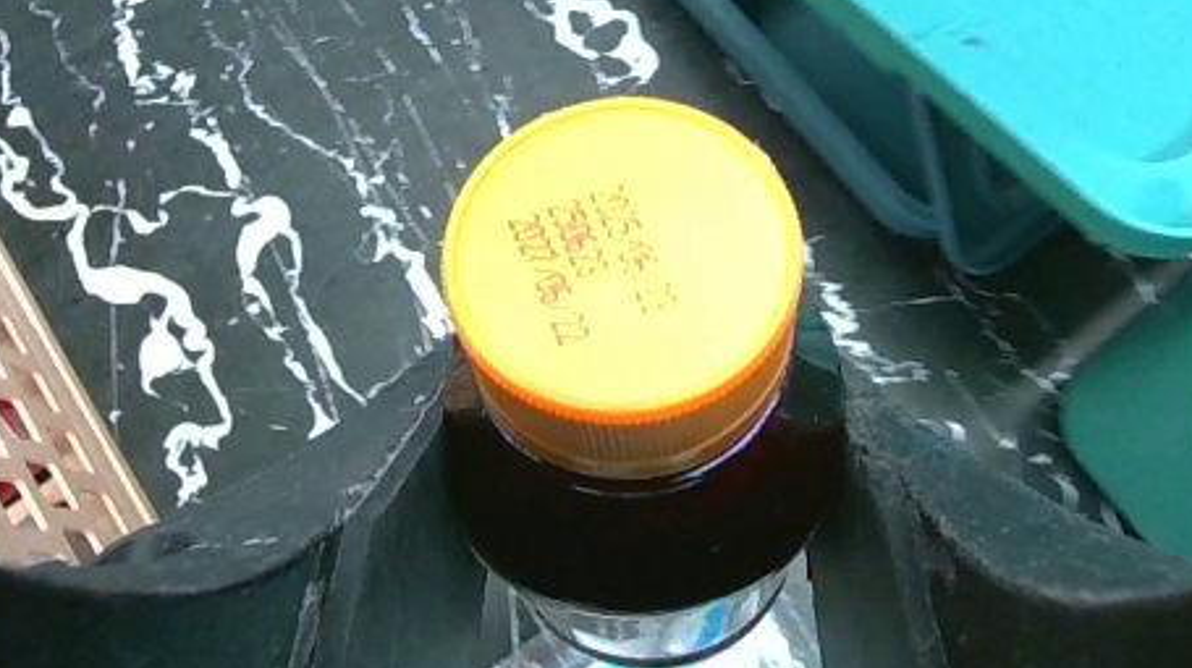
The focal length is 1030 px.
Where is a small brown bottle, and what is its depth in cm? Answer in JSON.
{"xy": [643, 428], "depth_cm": 7.5}
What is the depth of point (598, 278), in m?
0.078
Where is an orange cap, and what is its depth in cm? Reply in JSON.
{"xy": [624, 234], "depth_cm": 8.0}
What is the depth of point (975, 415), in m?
0.313
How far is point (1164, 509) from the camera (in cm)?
27.6
